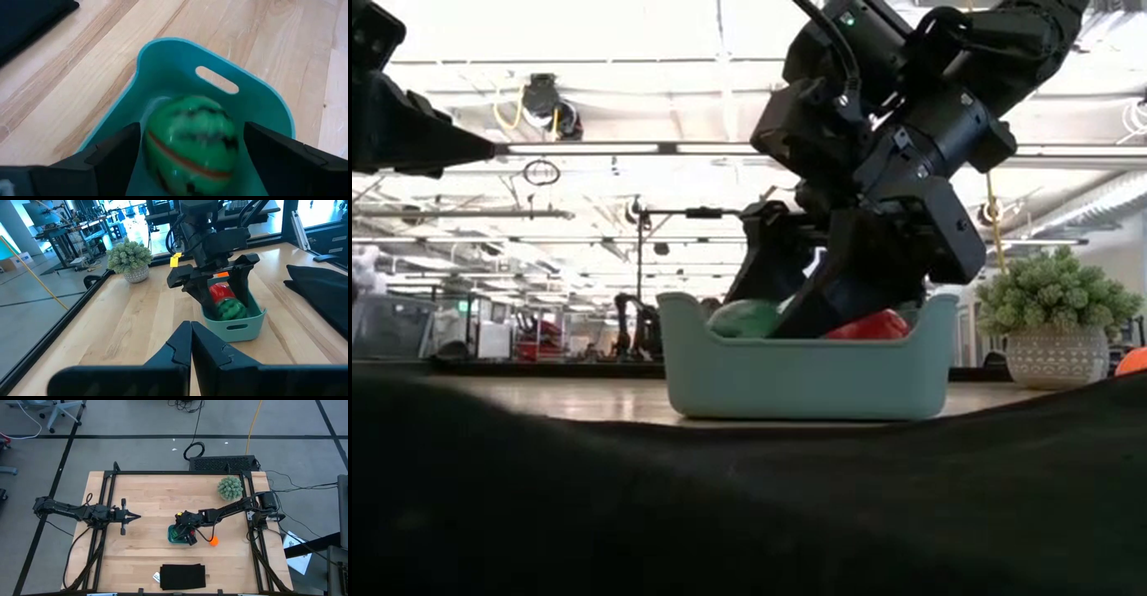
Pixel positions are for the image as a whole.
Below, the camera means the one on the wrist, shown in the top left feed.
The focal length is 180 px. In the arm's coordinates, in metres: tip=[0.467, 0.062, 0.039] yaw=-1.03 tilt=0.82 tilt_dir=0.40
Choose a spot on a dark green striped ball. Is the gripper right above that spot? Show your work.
Dark green striped ball: at (190, 143)
Going straight down, the gripper lands at: (191, 128)
Gap right in the image ≈ -0.004 m
Gap up in the image ≈ -0.011 m
Image right, in the arm's axes = (cos(yaw), sin(yaw)) = (cos(-1.03), sin(-1.03)) = (0.515, -0.857)
Image up, in the arm's axes = (-sin(yaw), cos(yaw)) = (0.857, 0.515)
Move = gap right × image right + gap up × image up = -0.004 × (0.515, -0.857) + (-0.011) × (0.857, 0.515) = (-0.011, -0.002) m
Goal = tip + move = (0.467, 0.062) + (-0.011, -0.002) = (0.456, 0.060) m
Length of the move = √((-0.011)² + (-0.002)²) = 0.011 m
Lined up (within 0.02 m)? 0.011 < 0.02, so yes
